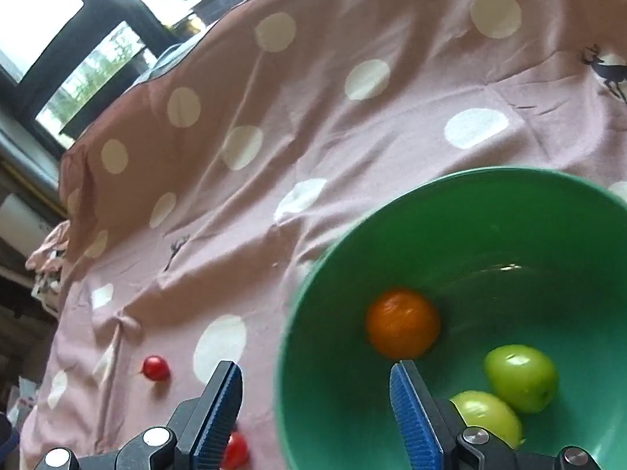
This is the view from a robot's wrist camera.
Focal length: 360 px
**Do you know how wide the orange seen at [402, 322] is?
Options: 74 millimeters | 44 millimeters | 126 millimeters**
44 millimeters

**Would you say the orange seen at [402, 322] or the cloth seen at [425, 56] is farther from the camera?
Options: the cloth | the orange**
the cloth

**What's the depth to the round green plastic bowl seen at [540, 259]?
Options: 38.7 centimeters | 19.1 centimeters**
19.1 centimeters

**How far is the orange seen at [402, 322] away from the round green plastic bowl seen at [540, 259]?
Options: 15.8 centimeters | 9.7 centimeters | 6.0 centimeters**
9.7 centimeters

